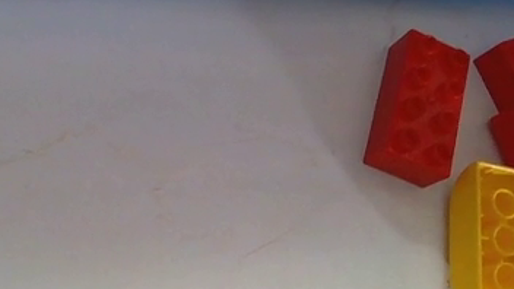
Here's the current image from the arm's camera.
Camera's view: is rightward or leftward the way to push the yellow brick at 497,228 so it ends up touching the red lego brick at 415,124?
Leftward.
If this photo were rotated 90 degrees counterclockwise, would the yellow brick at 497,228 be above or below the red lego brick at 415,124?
Above.
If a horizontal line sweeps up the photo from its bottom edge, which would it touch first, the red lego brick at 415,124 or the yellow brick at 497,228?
The yellow brick.
